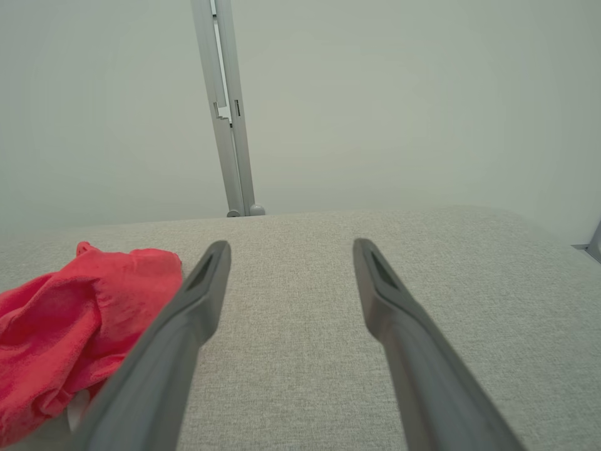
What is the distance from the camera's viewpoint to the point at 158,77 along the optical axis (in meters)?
0.639

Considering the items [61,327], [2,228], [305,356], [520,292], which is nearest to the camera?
[61,327]

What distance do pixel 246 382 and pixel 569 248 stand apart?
1.378ft

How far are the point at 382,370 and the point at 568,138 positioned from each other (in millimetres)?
805

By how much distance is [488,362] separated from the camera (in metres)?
0.246

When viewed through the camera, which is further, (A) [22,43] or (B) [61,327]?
(A) [22,43]

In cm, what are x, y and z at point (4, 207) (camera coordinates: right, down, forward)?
(-79.6, -4.8, 76.3)

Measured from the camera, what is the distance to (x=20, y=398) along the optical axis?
0.152m

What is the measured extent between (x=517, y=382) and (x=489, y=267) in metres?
0.146

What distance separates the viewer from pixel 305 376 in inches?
9.31

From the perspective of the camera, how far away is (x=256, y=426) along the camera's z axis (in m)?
0.207

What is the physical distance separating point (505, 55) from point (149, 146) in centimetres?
79.8

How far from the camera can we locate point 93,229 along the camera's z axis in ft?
1.554

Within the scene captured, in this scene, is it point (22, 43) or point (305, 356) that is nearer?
point (305, 356)

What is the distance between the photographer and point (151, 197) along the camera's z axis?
0.768 metres

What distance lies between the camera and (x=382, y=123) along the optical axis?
2.335 ft

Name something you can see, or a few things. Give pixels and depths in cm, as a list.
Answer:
- garment (48, 338): 17.3 cm

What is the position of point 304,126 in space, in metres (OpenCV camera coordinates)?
(0.010, -0.227, 0.711)
